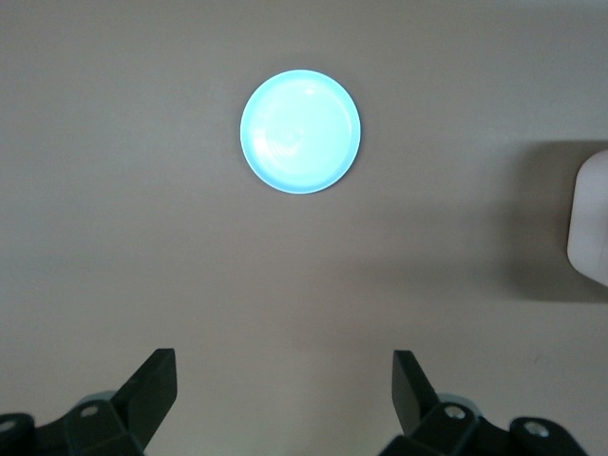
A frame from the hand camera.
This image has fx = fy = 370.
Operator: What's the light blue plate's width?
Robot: My estimate is 18.5 cm.
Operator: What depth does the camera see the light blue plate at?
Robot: 57.5 cm, roughly.
